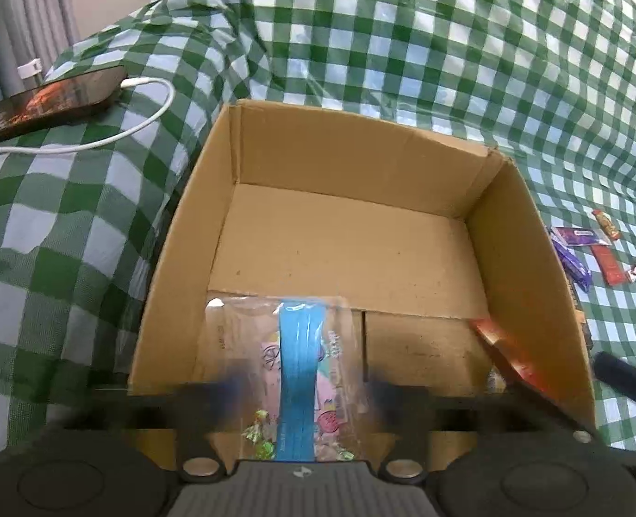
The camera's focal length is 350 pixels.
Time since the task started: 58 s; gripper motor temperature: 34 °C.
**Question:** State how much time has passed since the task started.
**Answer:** 58 seconds have passed since the task started.

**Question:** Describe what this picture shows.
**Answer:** A black gripper holds a clear packet with a blue strip over an open cardboard box on a green and white checked cloth, with a plugged-in phone to the left and small colourful wrapped items to the right.

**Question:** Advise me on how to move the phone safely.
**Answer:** Unplug the white cable first, then grip the phone gently by its edges without pressing on the screen.

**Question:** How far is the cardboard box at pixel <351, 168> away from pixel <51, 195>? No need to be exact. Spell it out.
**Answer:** twenty-six centimetres

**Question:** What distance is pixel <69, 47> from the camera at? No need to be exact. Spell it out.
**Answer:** twenty-seven centimetres

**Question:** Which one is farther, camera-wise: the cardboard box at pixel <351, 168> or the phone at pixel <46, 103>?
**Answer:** the cardboard box

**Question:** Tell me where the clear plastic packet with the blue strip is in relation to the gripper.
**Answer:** The packet is between the gripper's two black fingers.

